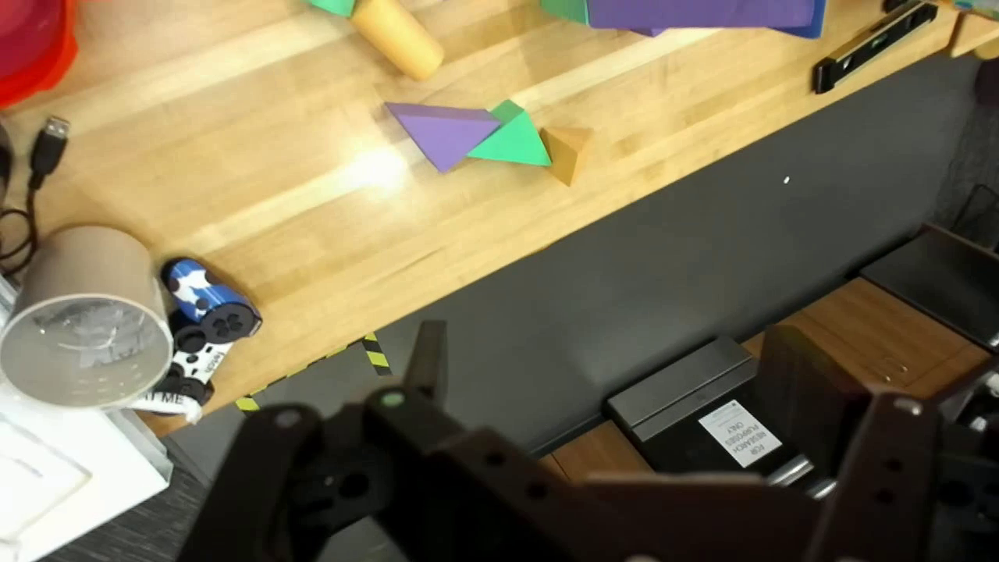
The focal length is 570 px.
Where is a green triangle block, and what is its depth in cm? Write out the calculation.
Pixel: (514, 139)
Endpoints: (508, 162), (515, 104)
Span in pixels = sqrt((515 - 508)^2 + (162 - 104)^2) = 58 px
True span: about 5.5 cm
Depth = focal length * true span / span in pixels = 570 * 5.5 / 58 = 54.1 cm
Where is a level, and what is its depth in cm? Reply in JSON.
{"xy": [874, 47], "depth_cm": 75.4}
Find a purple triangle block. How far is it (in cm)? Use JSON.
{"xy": [446, 133], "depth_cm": 51.7}
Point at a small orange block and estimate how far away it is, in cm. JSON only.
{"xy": [567, 151], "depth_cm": 56.5}
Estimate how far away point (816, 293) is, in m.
2.99
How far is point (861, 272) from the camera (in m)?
2.97
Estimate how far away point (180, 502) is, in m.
1.84
